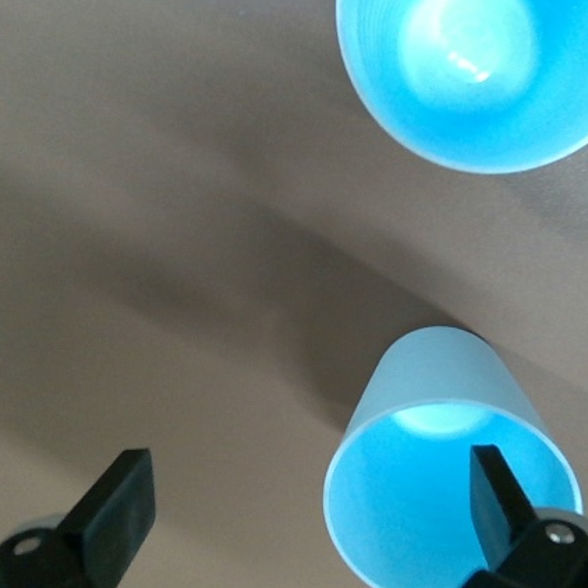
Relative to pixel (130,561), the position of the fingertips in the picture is higher.
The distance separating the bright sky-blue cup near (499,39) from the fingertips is 16.2 cm.
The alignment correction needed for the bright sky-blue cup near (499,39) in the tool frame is 6.8 cm right and 13.7 cm up.
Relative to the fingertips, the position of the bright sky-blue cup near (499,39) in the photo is higher.
